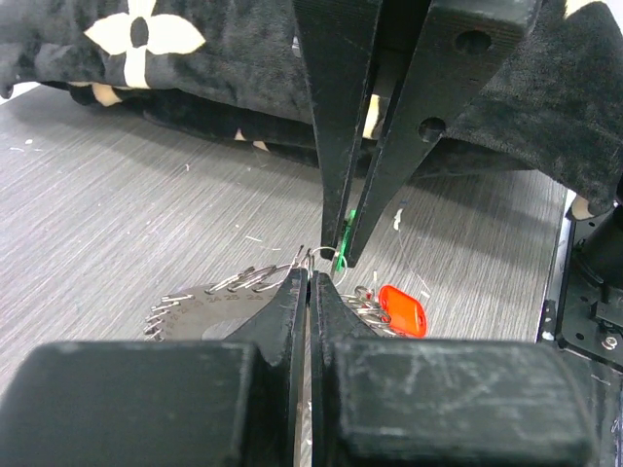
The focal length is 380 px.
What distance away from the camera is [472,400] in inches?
1.24

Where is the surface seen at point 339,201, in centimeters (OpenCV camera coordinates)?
(1.1, -1.3, 14.6)

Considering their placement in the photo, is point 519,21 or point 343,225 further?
point 343,225

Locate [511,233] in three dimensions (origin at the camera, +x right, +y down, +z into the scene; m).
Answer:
(0.206, -0.002, 0.391)

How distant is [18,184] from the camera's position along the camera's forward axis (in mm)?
420

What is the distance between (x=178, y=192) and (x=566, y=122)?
36.2 cm

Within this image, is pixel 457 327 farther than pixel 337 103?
Yes

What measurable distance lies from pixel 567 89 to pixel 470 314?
0.188 m

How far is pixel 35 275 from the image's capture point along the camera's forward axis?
0.346 meters

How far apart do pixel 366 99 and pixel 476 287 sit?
11.07 inches

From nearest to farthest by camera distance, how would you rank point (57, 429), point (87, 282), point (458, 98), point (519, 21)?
point (57, 429)
point (519, 21)
point (458, 98)
point (87, 282)

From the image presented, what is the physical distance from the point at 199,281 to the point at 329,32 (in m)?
0.289

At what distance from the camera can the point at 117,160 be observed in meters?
0.451

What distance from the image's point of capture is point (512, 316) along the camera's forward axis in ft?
1.084

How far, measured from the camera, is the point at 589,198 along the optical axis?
10.69 inches

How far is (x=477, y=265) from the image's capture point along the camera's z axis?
0.365 m

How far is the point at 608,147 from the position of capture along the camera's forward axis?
0.265m
